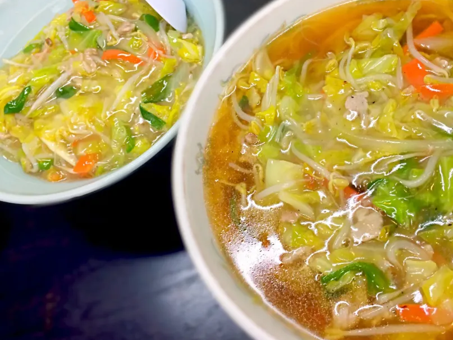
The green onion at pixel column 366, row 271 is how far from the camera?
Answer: 0.278 m
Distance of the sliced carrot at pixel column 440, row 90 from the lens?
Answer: 0.313 m
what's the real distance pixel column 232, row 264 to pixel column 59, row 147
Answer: 0.149 m
